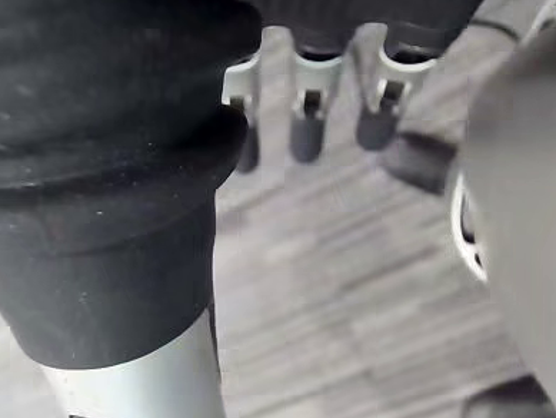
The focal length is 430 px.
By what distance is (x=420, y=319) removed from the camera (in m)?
0.544

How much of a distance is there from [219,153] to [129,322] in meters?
0.029

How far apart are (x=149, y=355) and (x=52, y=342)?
14 millimetres

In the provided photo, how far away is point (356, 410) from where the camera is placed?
0.557 metres

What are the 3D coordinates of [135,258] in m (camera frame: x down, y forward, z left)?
(0.007, 0.063, 0.021)

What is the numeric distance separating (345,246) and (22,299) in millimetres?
531

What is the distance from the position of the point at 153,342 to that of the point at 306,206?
0.528 meters

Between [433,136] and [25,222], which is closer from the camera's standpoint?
[25,222]

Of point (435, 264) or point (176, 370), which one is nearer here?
point (176, 370)

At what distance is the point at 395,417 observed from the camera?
54.5 cm

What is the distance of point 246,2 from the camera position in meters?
0.063

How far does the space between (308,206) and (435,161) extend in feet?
0.568

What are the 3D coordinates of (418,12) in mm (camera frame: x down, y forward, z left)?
(-51, 111, -36)

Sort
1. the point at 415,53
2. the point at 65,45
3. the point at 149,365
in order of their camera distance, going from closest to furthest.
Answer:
the point at 65,45
the point at 149,365
the point at 415,53

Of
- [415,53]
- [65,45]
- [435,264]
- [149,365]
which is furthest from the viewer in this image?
[435,264]

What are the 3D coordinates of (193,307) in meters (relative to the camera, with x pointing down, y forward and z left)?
(0.016, 0.071, 0.014)

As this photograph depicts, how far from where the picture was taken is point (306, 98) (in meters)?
0.177

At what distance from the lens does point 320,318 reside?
576mm

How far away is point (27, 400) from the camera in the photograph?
27.38 inches

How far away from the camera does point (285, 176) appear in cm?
60.2

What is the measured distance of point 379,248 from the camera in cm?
56.3

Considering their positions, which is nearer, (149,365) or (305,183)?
(149,365)
